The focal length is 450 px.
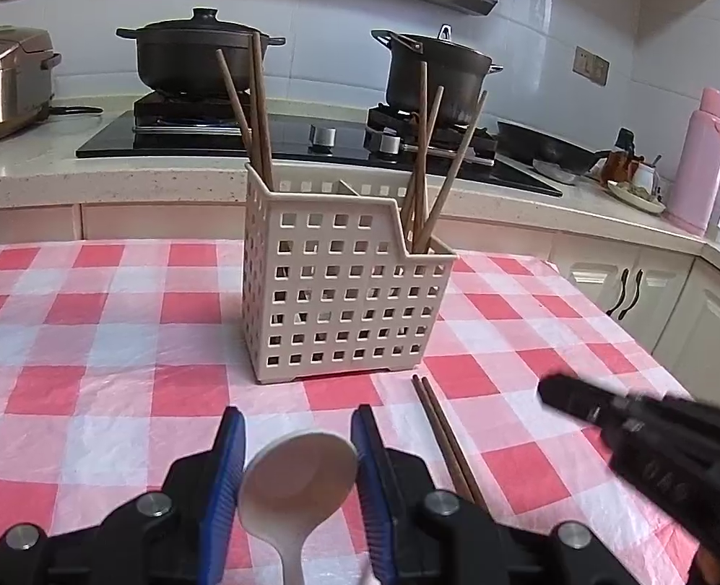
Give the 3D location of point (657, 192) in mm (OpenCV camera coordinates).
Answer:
(906, -303, 1103)

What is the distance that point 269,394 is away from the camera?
0.316m

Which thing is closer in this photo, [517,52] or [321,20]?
[321,20]

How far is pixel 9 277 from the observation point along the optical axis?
376 millimetres

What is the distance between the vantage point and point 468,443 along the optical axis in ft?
1.017

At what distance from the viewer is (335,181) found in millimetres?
346

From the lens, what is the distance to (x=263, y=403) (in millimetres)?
307

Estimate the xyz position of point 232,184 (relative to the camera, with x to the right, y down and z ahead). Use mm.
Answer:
(-145, -127, 494)

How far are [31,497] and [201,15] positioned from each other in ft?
2.456

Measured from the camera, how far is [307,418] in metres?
0.303

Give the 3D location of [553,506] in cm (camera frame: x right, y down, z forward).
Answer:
(14.0, 14.5, 26.5)

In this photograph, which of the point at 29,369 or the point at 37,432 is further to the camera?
the point at 29,369

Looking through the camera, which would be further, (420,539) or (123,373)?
(123,373)

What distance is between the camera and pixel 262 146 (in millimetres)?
302

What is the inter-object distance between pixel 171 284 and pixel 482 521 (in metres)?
0.419

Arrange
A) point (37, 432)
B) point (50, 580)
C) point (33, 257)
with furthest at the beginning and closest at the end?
point (33, 257), point (37, 432), point (50, 580)

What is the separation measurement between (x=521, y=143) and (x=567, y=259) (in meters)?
0.437

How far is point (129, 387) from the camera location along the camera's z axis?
28.9cm

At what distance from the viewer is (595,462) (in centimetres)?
31.0

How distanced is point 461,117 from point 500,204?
27.1 cm

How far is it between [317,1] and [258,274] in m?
0.937

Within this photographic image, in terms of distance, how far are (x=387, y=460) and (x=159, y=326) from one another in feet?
1.058

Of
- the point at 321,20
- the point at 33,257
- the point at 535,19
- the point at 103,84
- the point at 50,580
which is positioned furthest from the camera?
the point at 535,19
